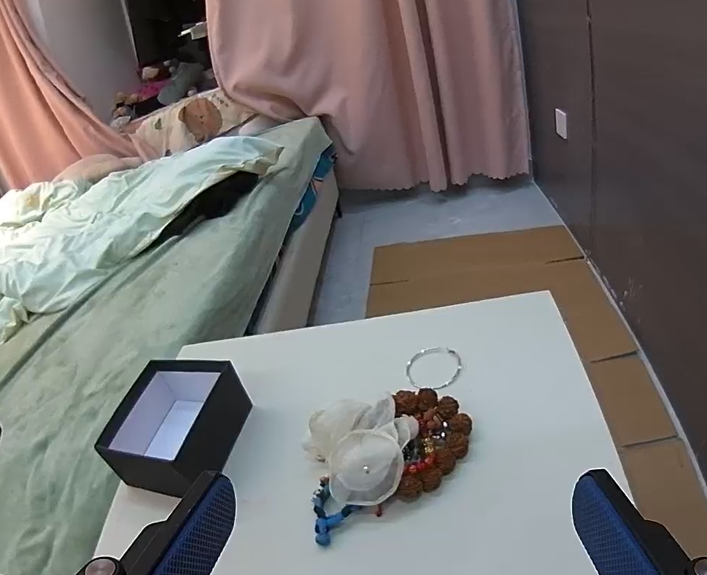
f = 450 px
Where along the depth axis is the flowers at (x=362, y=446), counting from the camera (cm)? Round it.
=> 29 cm
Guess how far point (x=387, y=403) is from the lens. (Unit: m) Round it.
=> 0.32 m
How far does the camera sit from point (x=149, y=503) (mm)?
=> 339 mm
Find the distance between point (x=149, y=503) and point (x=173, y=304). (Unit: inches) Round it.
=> 14 in
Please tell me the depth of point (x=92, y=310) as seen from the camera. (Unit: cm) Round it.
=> 71 cm
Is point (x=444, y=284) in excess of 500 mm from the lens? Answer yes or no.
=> yes
